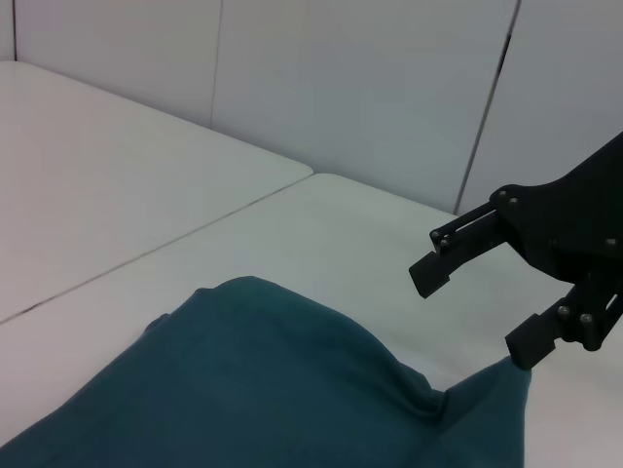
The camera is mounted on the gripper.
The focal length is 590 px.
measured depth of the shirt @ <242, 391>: 377mm
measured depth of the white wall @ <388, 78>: 734mm
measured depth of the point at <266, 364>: 404mm
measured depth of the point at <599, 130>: 652mm
